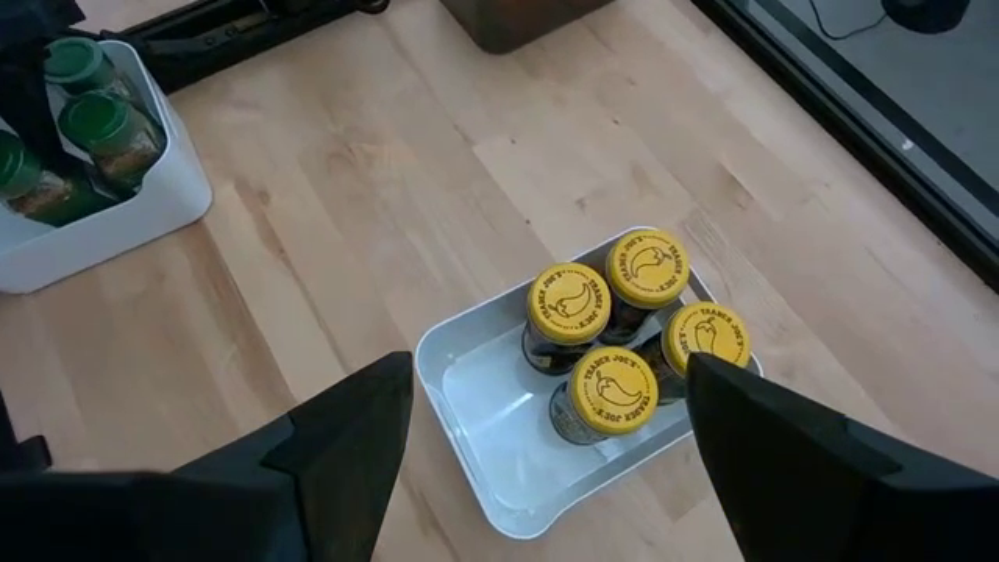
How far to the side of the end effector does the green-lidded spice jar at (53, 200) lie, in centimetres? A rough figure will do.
Best guess: 33 centimetres left.
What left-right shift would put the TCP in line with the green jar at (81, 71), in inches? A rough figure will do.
It's 12 inches left.
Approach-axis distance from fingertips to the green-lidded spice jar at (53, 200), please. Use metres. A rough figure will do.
Approx. 0.25 metres.
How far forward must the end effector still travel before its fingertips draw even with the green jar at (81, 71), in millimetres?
Still 282 millimetres.
